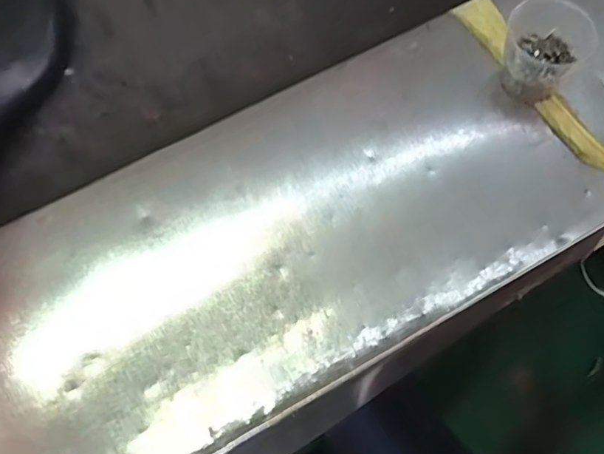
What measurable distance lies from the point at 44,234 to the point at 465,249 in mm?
307

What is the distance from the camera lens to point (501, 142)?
0.409 meters

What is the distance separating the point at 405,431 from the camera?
0.531 m

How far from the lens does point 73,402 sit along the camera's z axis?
35.3 cm

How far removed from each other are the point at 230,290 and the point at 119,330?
0.080 meters

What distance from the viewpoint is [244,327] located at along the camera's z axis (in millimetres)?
371

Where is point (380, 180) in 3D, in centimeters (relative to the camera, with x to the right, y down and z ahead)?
(6.0, -3.4, 40.6)

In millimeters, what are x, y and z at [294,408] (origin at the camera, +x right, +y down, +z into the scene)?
(-5, 118, 338)

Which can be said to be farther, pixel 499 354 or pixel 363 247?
pixel 499 354

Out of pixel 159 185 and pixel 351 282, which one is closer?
pixel 351 282

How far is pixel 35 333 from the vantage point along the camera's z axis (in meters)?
0.372

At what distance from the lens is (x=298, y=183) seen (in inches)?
16.05

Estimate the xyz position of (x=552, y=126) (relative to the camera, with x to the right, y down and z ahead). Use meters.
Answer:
(0.195, -0.076, 0.414)

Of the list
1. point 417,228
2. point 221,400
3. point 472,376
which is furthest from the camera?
point 472,376

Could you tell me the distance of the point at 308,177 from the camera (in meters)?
0.410

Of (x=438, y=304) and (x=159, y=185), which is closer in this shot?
(x=438, y=304)

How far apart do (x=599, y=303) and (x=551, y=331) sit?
0.110 meters

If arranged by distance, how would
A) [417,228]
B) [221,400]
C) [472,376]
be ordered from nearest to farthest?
1. [221,400]
2. [417,228]
3. [472,376]

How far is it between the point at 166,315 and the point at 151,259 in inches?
1.69

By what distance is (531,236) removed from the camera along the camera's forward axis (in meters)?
0.375

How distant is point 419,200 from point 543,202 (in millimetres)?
91

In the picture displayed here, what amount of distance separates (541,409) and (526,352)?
10.4 centimetres

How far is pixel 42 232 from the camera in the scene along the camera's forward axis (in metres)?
0.411
